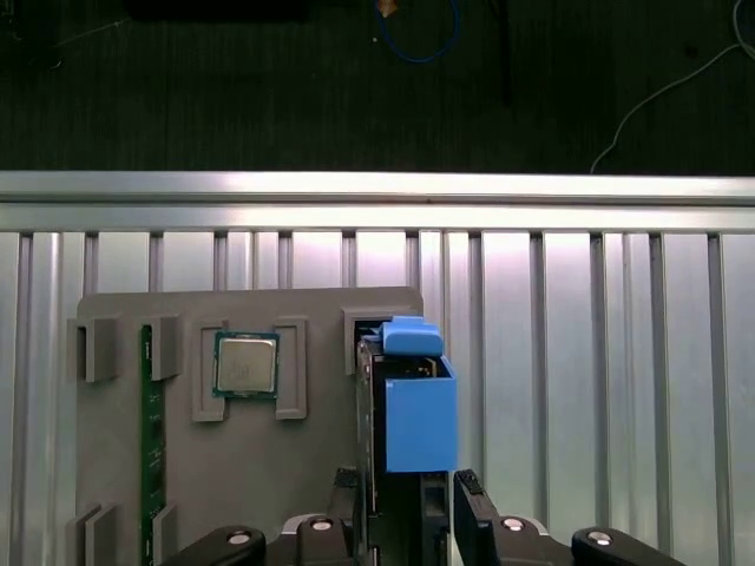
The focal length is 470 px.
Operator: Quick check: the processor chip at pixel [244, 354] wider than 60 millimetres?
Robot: no
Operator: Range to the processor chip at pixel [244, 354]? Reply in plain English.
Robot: The distance from the camera to the processor chip at pixel [244, 354] is 10.4 inches.
